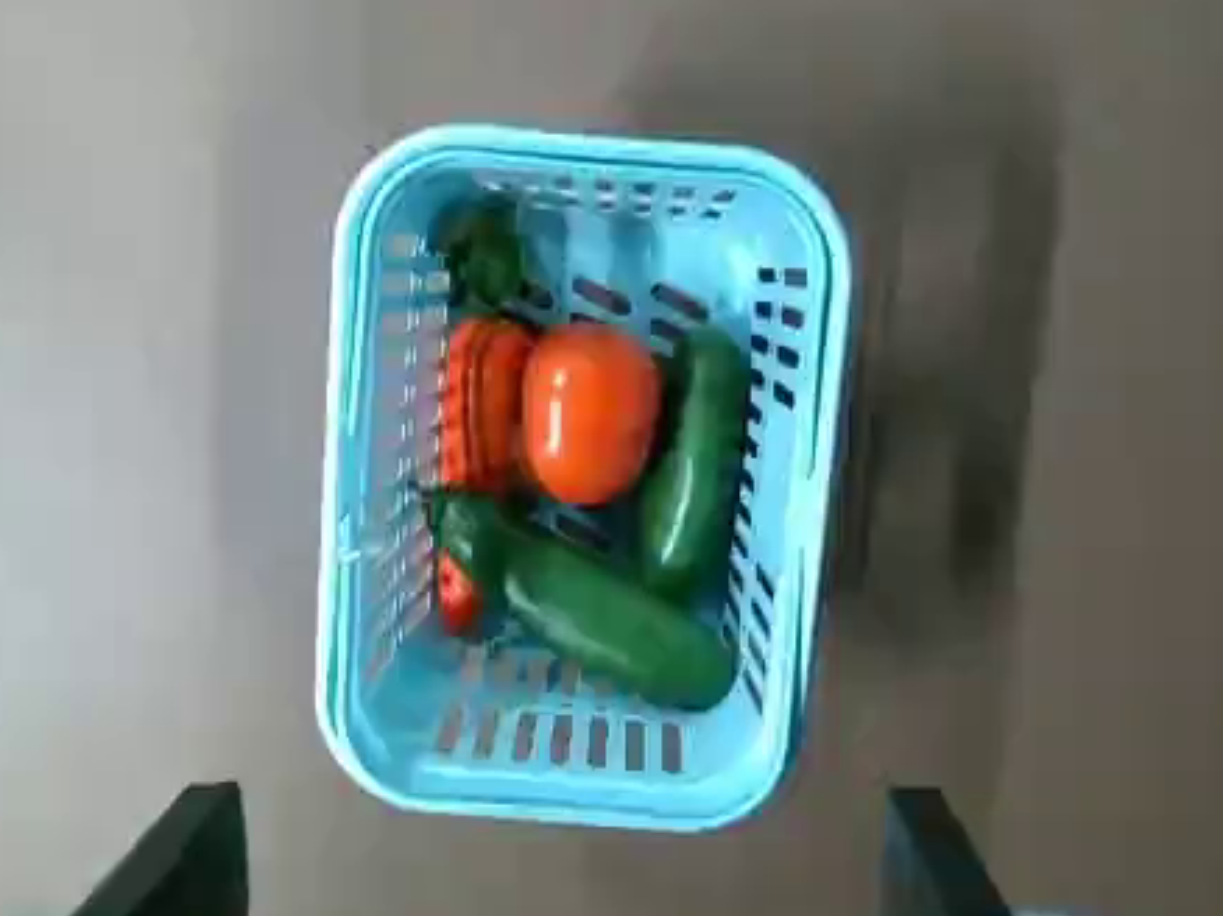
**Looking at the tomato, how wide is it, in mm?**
about 66 millimeters

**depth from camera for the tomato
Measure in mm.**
about 502 millimeters

